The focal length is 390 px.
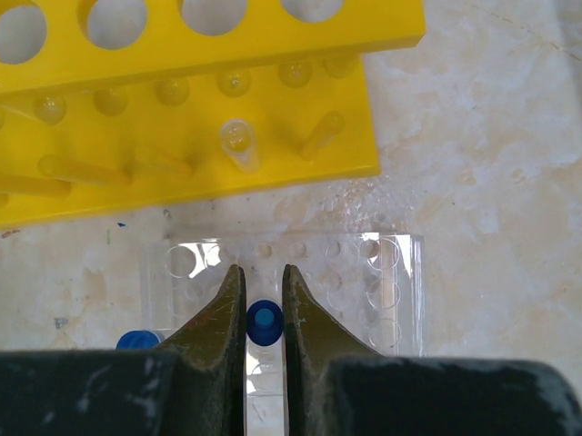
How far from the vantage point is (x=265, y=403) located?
218mm

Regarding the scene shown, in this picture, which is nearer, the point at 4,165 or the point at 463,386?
the point at 463,386

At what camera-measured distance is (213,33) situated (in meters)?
0.212

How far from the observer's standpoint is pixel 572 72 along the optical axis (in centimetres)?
22.3

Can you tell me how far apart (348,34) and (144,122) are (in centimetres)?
11.9

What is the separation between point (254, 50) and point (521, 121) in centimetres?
17.2

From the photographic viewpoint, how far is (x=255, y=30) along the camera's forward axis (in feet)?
0.406

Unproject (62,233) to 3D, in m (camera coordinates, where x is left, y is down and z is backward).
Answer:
(0.126, 0.009, -0.211)

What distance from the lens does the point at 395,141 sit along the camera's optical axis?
21.9cm

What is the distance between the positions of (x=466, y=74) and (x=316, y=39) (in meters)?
0.133

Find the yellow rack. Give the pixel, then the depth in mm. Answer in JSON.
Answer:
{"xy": [167, 64], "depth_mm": 123}

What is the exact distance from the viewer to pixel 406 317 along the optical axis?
22.1cm

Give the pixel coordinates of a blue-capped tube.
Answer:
(265, 323)

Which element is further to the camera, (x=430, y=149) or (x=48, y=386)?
(x=430, y=149)

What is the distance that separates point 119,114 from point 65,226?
0.069 m

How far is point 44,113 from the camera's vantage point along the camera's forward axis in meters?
0.196

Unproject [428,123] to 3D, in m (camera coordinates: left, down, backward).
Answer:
(-0.076, -0.052, -0.220)

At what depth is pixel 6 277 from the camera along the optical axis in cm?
21.0

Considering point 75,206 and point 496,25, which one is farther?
point 496,25
